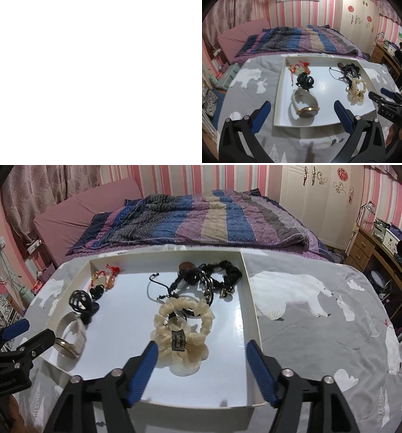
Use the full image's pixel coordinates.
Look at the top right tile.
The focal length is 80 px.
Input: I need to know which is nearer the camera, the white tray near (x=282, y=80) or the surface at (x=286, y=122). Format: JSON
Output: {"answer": "surface at (x=286, y=122)"}
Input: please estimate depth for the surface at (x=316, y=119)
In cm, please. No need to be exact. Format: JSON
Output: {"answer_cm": 17}
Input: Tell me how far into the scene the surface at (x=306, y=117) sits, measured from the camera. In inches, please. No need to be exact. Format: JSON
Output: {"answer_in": 6}
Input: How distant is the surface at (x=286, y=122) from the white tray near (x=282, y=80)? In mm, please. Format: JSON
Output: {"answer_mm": 123}
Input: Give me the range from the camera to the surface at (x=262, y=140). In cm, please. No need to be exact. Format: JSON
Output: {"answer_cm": 12}
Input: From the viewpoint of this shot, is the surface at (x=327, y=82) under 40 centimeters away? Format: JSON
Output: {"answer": true}
